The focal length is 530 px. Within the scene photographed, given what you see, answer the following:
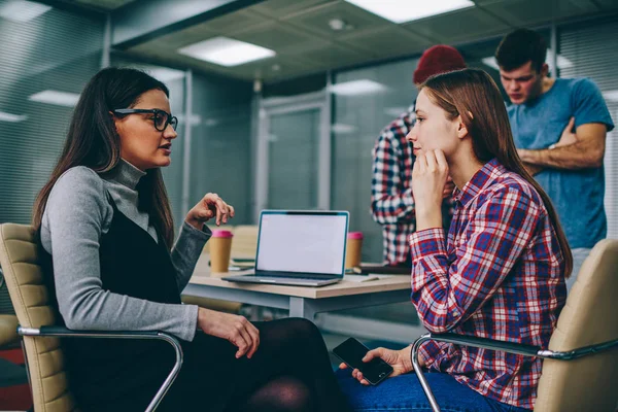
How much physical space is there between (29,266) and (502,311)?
1083 millimetres

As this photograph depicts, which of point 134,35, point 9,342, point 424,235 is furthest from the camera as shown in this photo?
point 134,35

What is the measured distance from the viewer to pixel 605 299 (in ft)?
3.56

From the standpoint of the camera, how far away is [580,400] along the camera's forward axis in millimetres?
1111

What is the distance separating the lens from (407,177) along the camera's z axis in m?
2.48

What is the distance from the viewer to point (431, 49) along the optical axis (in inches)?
96.2

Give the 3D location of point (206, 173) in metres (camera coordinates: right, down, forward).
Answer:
(-1.19, -0.38, 6.16)

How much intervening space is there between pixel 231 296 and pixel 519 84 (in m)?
1.66

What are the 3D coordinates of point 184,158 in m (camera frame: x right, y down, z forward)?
(-1.39, -0.54, 5.96)

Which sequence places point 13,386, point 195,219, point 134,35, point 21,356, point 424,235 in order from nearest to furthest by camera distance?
point 424,235
point 195,219
point 13,386
point 21,356
point 134,35

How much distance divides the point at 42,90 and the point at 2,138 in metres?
0.55

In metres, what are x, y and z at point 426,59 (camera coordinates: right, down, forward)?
(0.54, -0.67, 2.43)

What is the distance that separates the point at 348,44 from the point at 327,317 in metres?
2.81

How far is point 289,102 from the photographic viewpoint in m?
6.37

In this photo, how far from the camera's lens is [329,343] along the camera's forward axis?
14.6ft

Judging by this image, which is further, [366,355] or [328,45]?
[328,45]

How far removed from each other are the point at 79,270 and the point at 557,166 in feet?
6.81

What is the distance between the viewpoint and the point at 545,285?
1.14 m

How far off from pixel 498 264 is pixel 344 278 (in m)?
0.92

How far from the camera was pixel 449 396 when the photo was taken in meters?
1.15

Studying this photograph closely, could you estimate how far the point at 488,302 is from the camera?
1160 mm

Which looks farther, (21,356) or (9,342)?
(21,356)

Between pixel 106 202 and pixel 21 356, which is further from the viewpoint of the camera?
pixel 21 356
